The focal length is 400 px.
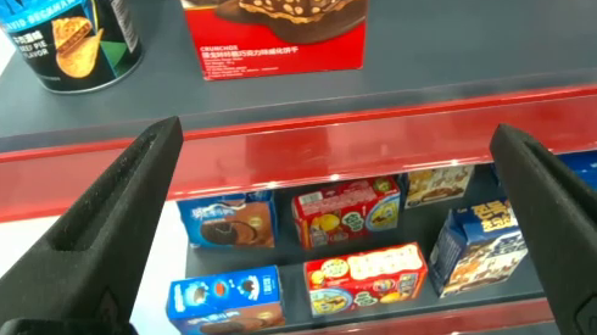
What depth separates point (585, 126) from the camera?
23.0cm

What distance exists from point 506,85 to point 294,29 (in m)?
0.124

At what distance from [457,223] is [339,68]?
29.1 cm

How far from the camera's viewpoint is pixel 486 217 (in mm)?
444

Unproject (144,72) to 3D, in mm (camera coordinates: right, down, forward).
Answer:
(-94, -58, 241)

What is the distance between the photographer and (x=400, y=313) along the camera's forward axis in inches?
20.88

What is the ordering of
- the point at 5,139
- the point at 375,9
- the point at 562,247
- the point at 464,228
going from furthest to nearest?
the point at 464,228 → the point at 375,9 → the point at 5,139 → the point at 562,247

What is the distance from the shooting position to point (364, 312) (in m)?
0.528

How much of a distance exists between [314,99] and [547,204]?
14.2 cm

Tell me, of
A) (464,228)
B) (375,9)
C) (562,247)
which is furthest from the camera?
(464,228)

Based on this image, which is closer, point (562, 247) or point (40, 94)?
point (562, 247)

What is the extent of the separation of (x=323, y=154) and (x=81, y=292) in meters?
0.165

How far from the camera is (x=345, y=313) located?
52.6 centimetres

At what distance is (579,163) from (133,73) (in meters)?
0.565

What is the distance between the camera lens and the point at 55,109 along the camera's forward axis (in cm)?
22.3

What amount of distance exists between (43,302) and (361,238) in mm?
557

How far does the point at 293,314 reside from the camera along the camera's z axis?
52.4cm

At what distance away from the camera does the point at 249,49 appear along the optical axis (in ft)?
0.711

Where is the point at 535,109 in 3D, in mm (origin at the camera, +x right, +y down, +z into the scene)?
(135, -33, 221)

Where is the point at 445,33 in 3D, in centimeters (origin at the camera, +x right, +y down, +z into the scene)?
(9.5, -8.7, 25.1)

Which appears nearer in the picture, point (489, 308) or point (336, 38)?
point (336, 38)

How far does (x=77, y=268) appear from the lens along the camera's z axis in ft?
0.248

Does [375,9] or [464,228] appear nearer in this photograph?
[375,9]
